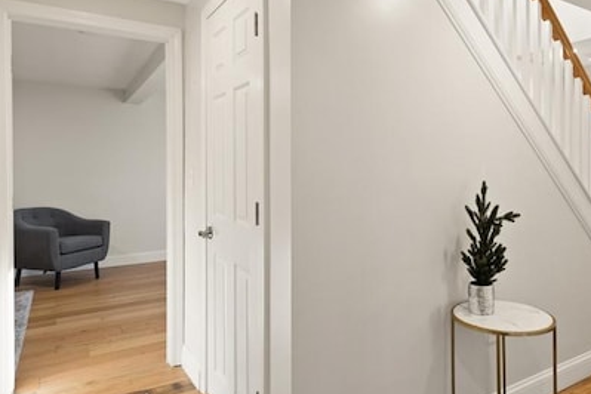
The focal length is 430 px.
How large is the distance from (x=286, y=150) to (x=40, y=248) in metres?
4.16

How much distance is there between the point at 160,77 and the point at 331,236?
11.5 ft

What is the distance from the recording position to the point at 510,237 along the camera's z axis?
6.78 feet

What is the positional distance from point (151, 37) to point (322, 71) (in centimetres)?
162

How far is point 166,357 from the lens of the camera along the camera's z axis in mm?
3061

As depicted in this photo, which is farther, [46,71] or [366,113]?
[46,71]

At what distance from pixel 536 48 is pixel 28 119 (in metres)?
5.70

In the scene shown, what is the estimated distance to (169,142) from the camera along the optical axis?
2837mm

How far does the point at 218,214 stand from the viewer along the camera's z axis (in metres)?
2.30

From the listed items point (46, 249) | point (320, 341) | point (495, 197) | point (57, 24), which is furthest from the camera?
point (46, 249)

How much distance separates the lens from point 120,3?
2.60 m

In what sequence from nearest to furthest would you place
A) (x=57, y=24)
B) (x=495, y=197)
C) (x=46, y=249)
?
1. (x=495, y=197)
2. (x=57, y=24)
3. (x=46, y=249)

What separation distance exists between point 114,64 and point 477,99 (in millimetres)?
3912

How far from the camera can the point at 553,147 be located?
7.18 ft

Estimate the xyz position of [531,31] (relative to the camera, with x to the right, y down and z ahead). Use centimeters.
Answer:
(132, -92, 221)

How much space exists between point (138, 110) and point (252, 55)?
4.88m

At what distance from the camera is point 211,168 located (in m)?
2.38

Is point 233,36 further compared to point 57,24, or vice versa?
point 57,24

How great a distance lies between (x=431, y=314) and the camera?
1845mm

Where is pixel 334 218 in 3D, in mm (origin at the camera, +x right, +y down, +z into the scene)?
(149, 75, 1610)

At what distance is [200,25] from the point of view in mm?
2458

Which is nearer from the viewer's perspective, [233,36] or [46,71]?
[233,36]

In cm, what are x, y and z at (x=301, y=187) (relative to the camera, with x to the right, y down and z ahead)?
(3, -4, 155)
